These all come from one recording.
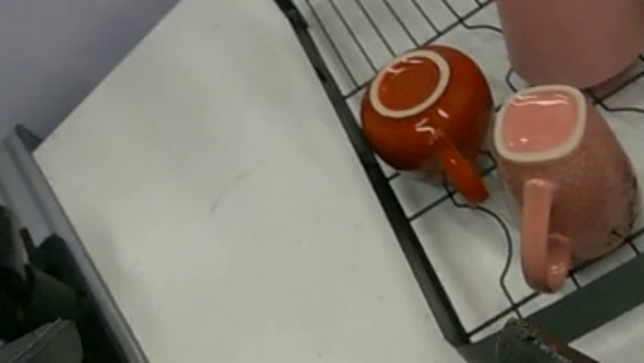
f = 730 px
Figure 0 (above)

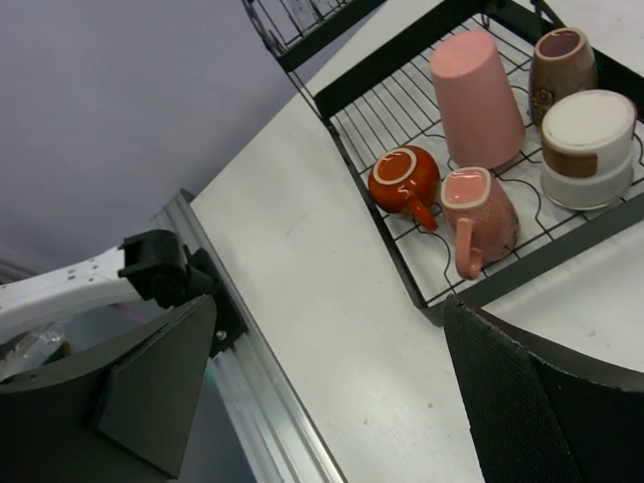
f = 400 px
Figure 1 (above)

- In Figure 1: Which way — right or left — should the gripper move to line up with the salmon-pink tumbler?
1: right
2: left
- 1
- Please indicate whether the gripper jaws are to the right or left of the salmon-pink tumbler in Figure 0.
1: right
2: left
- 2
